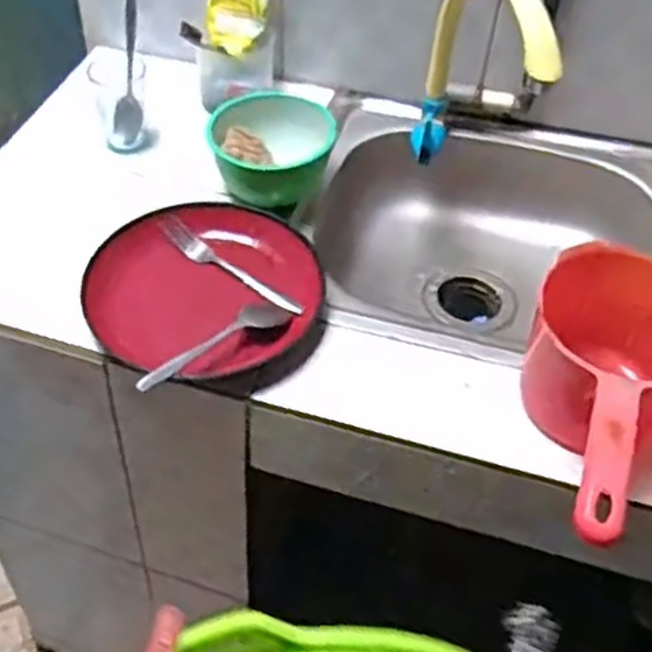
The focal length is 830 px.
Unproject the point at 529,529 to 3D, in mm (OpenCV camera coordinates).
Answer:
(177, 178, 764)

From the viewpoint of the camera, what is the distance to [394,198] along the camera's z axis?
3.589 ft

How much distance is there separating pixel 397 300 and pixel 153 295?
0.31 metres

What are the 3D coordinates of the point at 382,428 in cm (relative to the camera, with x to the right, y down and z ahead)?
(4.7, 8.8, 73.2)

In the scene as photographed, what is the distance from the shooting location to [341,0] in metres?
0.97

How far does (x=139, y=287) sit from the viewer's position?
78.5 centimetres

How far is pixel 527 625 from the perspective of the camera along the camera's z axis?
1.442 ft

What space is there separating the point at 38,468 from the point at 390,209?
0.54 m

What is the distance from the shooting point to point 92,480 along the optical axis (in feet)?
3.11

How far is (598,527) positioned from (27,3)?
1792mm

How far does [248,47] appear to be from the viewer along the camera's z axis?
0.98 meters

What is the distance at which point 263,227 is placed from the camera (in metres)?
0.83

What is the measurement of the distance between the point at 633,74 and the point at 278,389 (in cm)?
54.5

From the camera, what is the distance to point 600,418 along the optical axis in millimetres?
580

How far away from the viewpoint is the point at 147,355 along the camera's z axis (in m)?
0.77

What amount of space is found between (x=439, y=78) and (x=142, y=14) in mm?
383

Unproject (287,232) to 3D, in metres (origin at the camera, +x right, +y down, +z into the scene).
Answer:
(-0.040, -0.094, 0.824)
